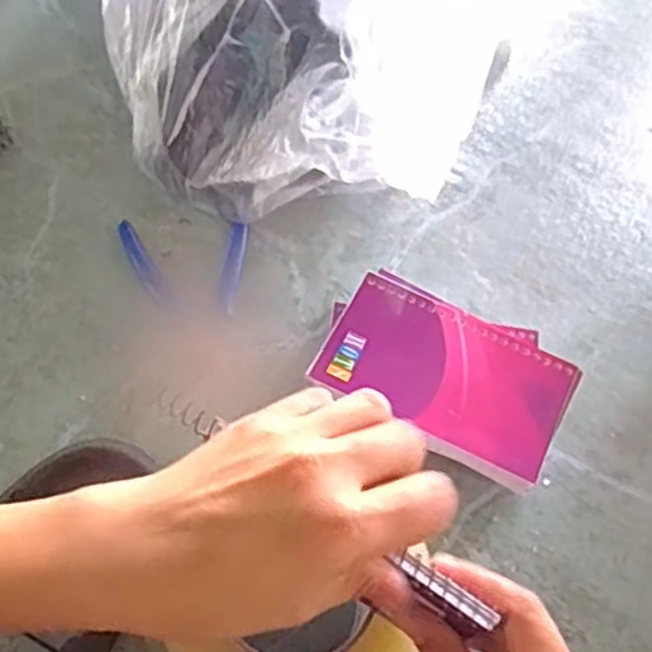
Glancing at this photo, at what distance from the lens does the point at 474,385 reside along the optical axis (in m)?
0.418

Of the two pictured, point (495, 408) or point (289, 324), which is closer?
point (495, 408)

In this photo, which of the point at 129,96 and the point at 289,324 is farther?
the point at 129,96

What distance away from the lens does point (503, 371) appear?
42.5 centimetres

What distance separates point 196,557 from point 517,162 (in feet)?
1.423

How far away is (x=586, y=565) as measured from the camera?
418mm

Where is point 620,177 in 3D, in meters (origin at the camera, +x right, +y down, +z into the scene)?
(0.215, -0.108, 0.578)

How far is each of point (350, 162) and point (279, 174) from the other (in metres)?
0.043

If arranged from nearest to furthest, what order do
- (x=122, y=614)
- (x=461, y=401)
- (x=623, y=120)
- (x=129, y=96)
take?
(x=122, y=614) → (x=461, y=401) → (x=129, y=96) → (x=623, y=120)

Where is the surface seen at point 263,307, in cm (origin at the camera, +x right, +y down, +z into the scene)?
(-4.1, -1.2, 48.3)

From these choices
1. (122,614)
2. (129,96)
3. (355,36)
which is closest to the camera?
(122,614)

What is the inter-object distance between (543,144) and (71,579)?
18.86 inches

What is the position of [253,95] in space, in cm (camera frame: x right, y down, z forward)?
(-4.9, -15.3, 50.6)

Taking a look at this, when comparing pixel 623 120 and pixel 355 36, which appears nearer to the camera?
pixel 355 36

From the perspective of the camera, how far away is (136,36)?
55.5cm

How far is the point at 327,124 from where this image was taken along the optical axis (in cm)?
44.7

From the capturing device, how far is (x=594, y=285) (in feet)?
1.708

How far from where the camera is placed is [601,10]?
0.687 meters

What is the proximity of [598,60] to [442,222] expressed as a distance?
9.04 inches

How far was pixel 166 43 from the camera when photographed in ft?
1.712

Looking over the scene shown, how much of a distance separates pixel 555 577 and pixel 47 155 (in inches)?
16.92

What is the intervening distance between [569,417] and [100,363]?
28.7cm

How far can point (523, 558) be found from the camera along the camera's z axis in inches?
16.42
